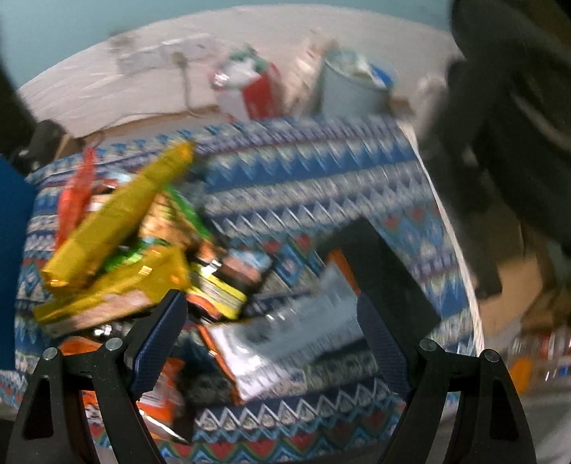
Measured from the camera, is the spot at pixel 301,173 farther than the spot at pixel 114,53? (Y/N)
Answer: N
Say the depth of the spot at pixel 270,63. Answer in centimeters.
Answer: 60.6 cm
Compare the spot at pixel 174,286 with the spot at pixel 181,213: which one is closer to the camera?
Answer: the spot at pixel 174,286
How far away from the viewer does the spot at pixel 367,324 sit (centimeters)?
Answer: 9.8 cm
